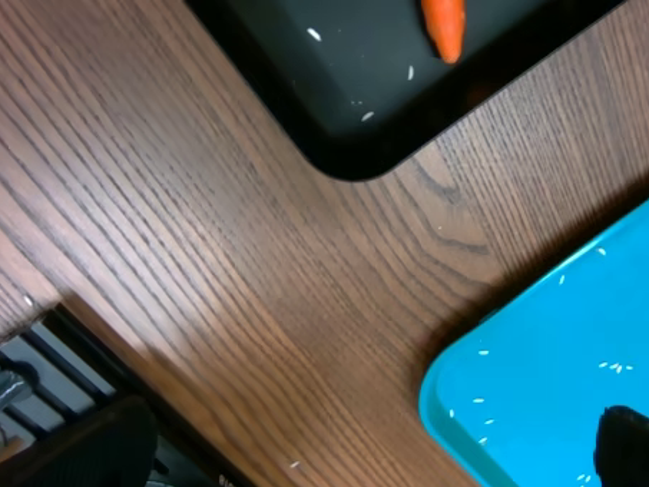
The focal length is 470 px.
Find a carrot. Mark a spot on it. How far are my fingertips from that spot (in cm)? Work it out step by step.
Where the fingertips would meet: pixel (372, 423), depth: about 9.5 cm
Carrot: pixel (443, 23), depth: about 19.0 cm
Ahead = object depth - fingertip depth = 19.0 - 9.5 = 9.5 cm
Right of the fingertips: about 2.8 cm
Down from the fingertips: about -13.0 cm
Straight-line distance = sqrt(ahead^2 + right^2 + down^2) = sqrt(9.5^2 + 2.8^2 + (-13.0)^2) = 16.3 cm
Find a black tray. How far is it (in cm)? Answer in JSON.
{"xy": [333, 79], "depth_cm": 20.8}
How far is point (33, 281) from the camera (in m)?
0.23
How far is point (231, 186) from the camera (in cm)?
22.5
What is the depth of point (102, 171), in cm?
21.4
